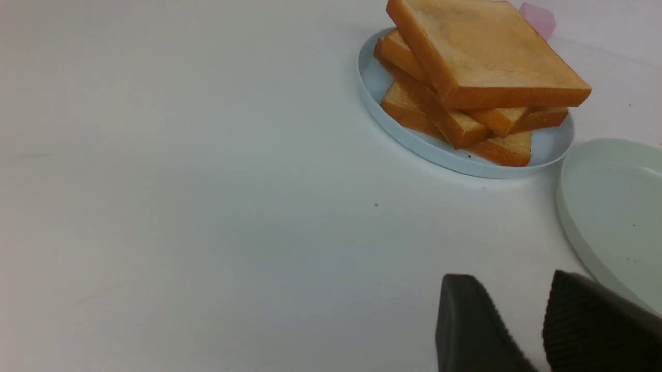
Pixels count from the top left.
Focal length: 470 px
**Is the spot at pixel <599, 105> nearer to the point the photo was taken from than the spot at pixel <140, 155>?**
no

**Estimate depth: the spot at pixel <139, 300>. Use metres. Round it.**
about 0.22 m

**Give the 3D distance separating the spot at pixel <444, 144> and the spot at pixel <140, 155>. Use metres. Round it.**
about 0.21 m

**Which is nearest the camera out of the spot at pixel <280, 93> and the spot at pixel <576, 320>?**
the spot at pixel <576, 320>

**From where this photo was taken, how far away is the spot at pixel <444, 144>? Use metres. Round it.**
about 0.35 m

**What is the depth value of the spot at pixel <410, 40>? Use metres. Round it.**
about 0.33 m

